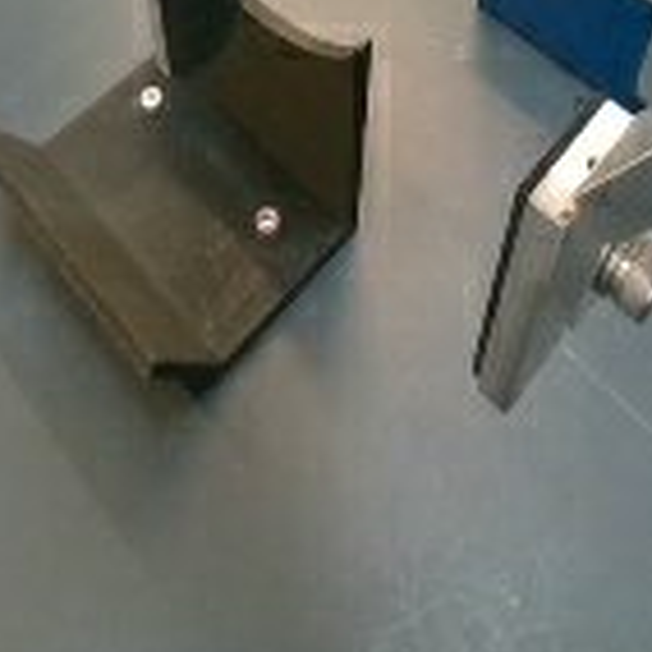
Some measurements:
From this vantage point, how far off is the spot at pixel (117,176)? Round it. 12 inches.
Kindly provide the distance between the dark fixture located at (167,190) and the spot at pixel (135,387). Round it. Around 3 inches, point to point.
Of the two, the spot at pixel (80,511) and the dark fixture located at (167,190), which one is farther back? Probably the dark fixture located at (167,190).
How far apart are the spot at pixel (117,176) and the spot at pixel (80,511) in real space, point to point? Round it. I get 4 inches.
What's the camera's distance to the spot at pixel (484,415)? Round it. Maybe 11 inches.
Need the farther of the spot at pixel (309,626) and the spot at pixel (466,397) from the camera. I'd go with the spot at pixel (466,397).
